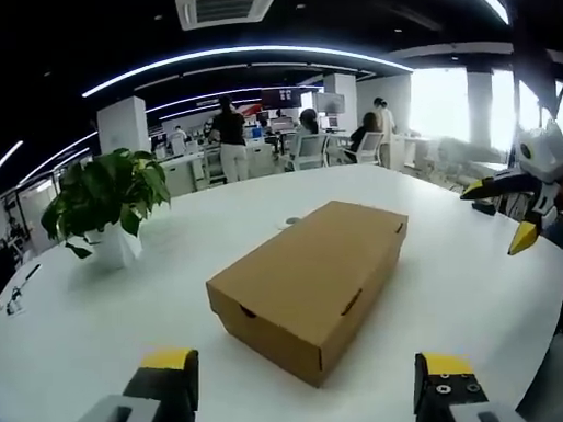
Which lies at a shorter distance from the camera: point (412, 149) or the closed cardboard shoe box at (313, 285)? The closed cardboard shoe box at (313, 285).
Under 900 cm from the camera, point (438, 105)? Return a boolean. True
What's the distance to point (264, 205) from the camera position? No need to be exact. 75 cm.
